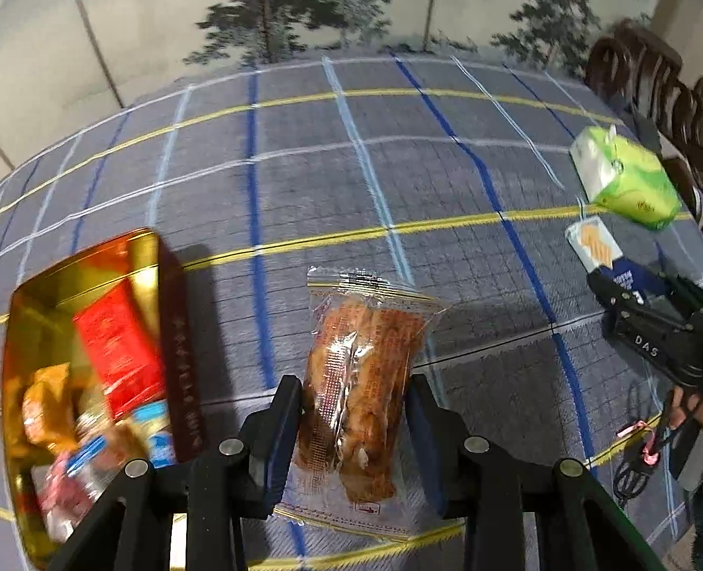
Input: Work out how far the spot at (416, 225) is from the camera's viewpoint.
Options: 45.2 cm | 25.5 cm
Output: 25.5 cm
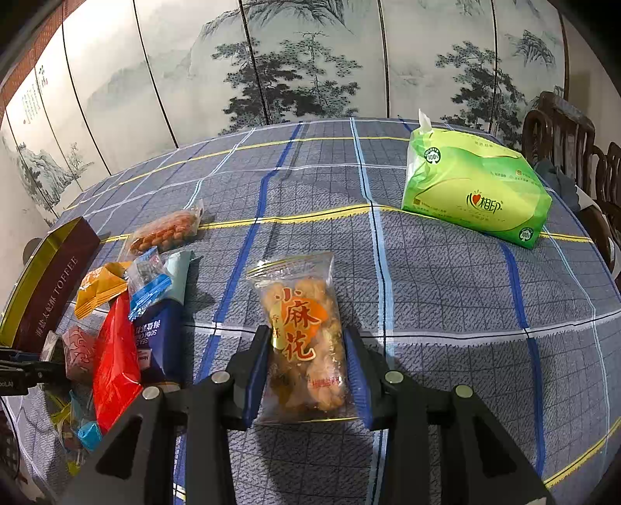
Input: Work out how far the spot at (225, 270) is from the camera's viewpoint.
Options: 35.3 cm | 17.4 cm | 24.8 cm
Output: 17.4 cm
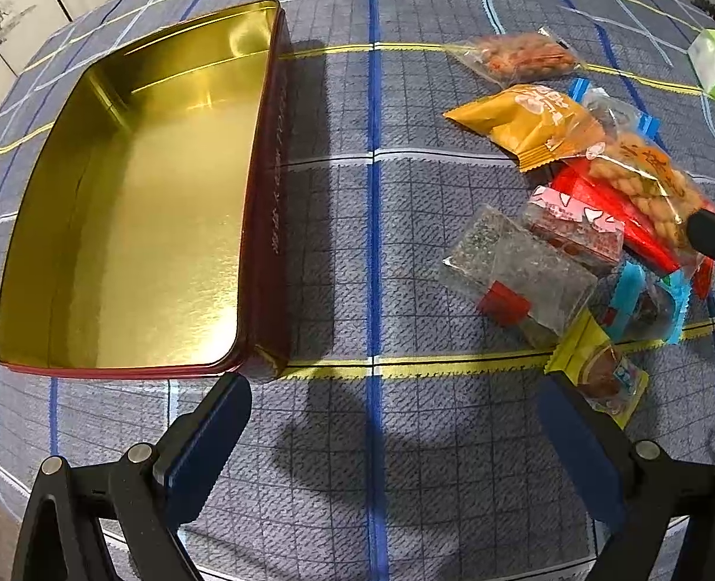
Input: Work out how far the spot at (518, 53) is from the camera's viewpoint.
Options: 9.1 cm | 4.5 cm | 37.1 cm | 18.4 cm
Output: 18.4 cm
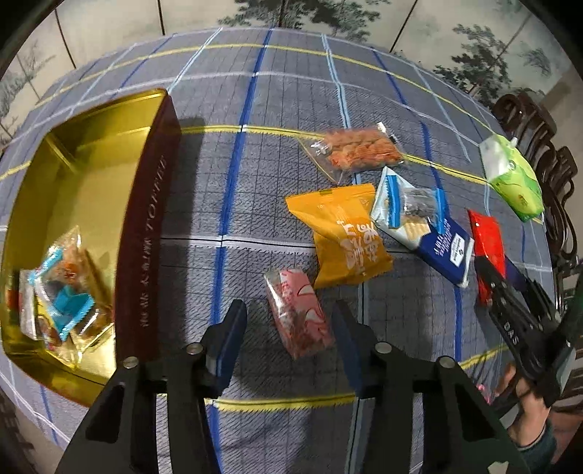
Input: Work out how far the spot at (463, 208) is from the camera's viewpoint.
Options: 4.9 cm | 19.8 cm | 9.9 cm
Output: 19.8 cm
